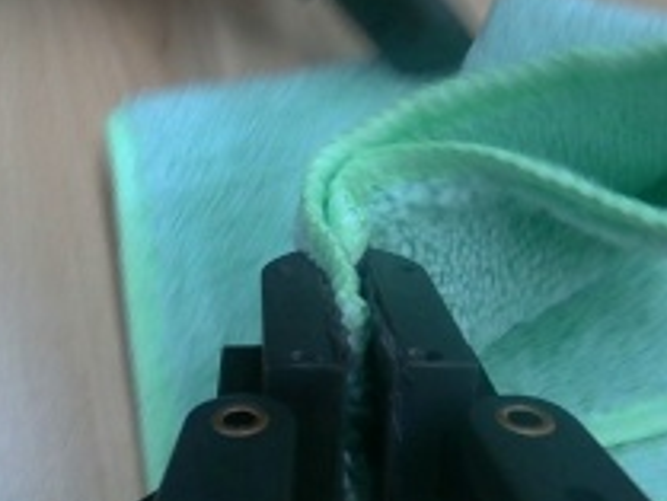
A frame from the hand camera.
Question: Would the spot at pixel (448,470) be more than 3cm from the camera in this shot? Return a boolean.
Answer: True

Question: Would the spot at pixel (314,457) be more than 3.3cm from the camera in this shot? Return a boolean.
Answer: True

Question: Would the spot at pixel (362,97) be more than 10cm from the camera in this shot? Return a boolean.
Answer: True

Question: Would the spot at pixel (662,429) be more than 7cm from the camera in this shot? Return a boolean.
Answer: True

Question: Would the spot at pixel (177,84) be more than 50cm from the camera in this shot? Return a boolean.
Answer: False

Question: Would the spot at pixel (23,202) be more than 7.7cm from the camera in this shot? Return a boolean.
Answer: True

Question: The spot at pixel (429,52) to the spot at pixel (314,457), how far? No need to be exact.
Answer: About 13cm.

